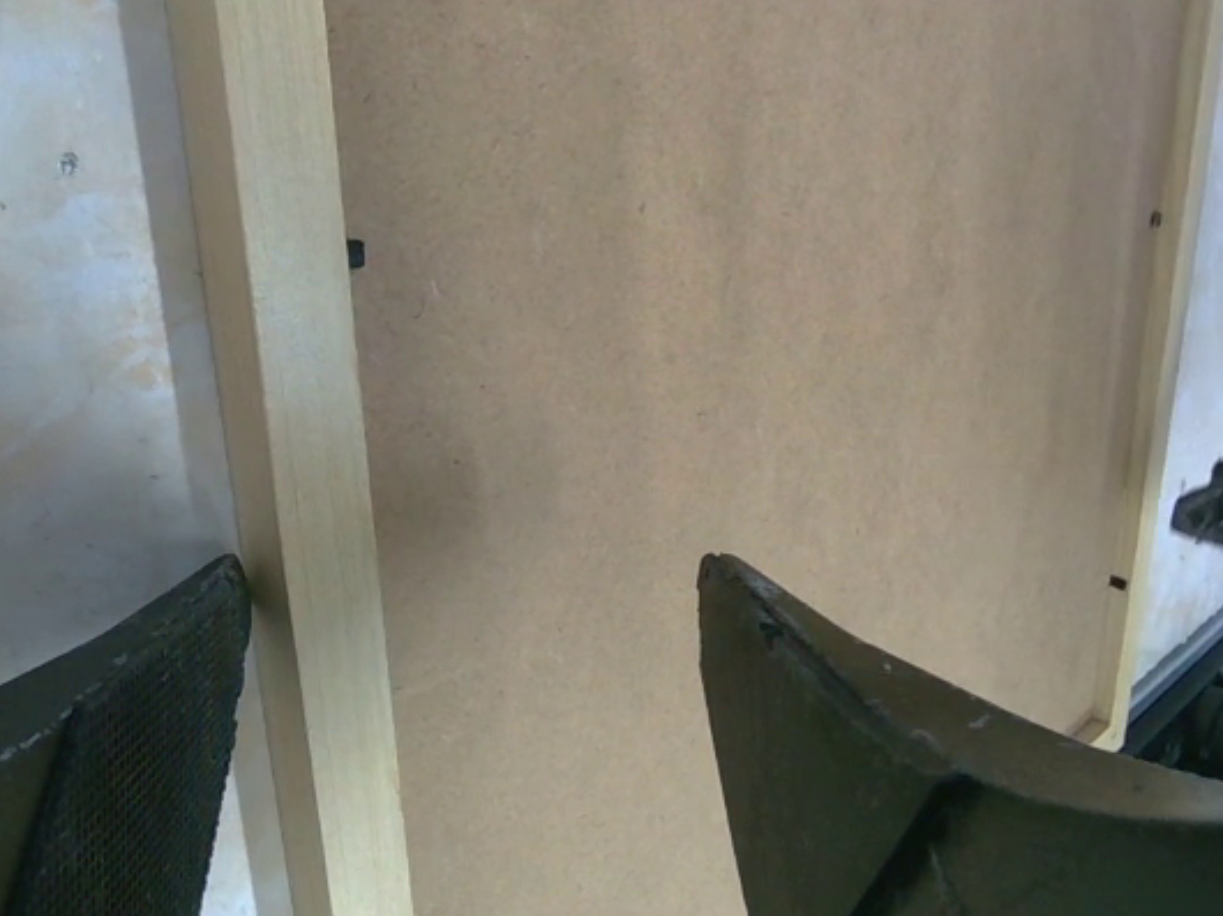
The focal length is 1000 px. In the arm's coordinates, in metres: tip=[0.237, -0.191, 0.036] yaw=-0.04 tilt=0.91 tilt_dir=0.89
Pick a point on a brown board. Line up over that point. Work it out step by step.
Brown board: at (760, 134)
Going straight down, the gripper lands at: (404, 553)
Gap right in the image ≈ 0.082 m
Gap up in the image ≈ 0.072 m
Image right, in the arm's axes = (cos(yaw), sin(yaw)) = (cos(-0.04), sin(-0.04)) = (0.999, -0.040)
Image up, in the arm's axes = (-sin(yaw), cos(yaw)) = (0.040, 0.999)
Move = gap right × image right + gap up × image up = 0.082 × (0.999, -0.040) + 0.072 × (0.040, 0.999) = (0.085, 0.069) m
New position = tip + move = (0.237, -0.191) + (0.085, 0.069) = (0.322, -0.122) m
Length of the move = √(0.085² + 0.069²) = 0.109 m
Lined up before the move (within 0.02 m)? 0.109 ≥ 0.02, so no
